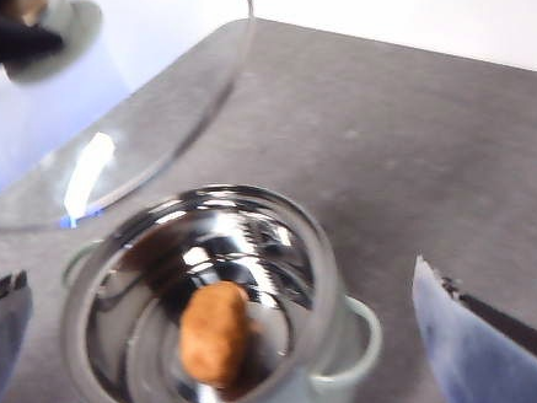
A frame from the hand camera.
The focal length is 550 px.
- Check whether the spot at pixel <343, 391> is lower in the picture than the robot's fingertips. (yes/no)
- yes
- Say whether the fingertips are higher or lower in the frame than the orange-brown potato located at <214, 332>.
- higher
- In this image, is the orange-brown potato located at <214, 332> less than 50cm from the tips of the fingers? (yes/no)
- yes
